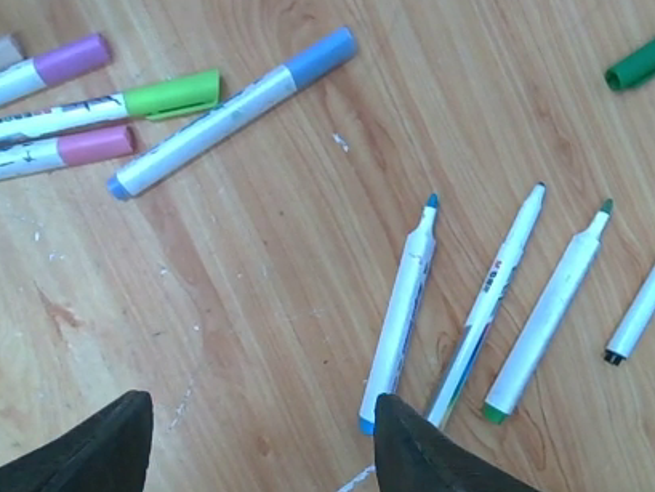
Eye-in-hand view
fingertip plane to the blue cap seen at (x=337, y=47): 18.0 centimetres
measured fingertip distance to the pen seen at (x=412, y=274): 14.7 centimetres
tool tip to the purple-capped marker seen at (x=77, y=58): 19.4 centimetres
the blue cap seen at (x=337, y=47) lateral position vs fingertips: 2.7 centimetres to the right
